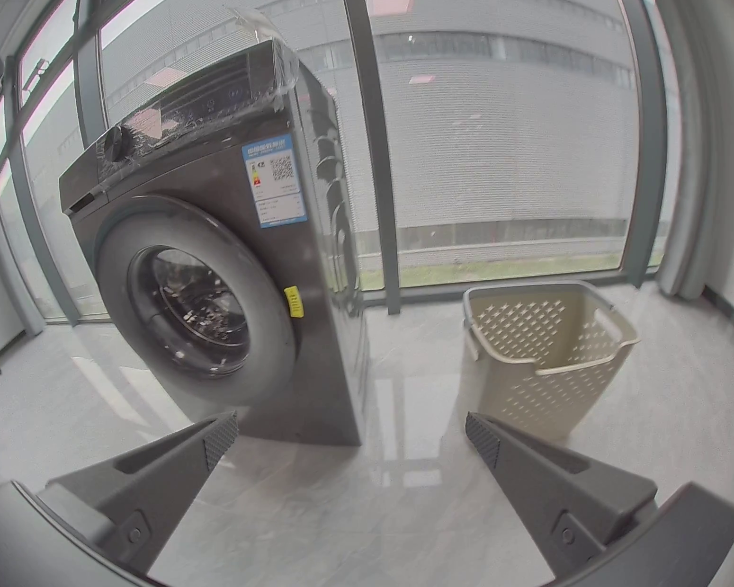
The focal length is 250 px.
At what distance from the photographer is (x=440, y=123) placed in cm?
80.3

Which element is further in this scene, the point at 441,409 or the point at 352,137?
the point at 352,137

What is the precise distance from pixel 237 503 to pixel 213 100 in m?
0.829

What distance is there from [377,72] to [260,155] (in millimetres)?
718

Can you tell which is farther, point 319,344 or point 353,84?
point 353,84

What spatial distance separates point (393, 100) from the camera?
0.756 metres

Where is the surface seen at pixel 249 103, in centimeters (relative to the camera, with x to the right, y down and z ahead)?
(-13.1, -21.9, 21.8)

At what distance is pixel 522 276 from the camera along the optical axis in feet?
3.848

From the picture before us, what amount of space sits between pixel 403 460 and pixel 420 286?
0.803 metres

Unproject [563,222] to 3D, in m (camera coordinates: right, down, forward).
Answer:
(0.965, -0.339, 1.000)

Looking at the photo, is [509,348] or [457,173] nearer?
[509,348]

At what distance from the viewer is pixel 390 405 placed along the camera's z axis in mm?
717

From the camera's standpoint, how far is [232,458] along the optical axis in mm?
571

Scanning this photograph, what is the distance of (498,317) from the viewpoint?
2.008ft

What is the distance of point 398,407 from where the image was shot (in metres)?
0.710

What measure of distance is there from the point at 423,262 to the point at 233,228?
0.929 m

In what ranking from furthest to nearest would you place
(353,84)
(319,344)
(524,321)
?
1. (353,84)
2. (524,321)
3. (319,344)

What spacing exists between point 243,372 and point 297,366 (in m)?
0.128

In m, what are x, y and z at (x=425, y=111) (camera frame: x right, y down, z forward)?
(0.232, -0.679, 0.779)

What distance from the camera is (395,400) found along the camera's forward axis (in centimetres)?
73.2

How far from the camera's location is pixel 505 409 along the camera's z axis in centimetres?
45.0

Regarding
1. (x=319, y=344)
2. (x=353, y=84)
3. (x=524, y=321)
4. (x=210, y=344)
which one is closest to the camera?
(x=319, y=344)

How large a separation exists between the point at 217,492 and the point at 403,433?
540 mm
